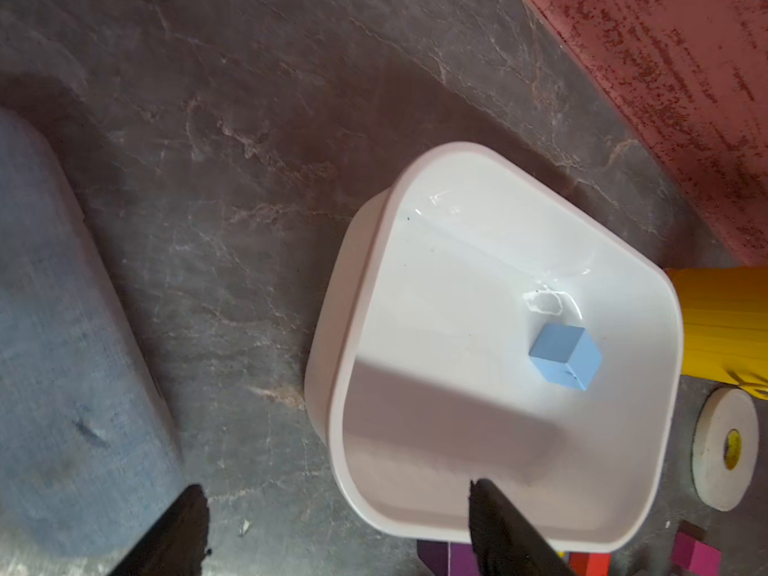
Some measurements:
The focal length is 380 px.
Q1. The blue block at (566, 355) closer than 0.3 m to the fingertips? True or false?
A1. True

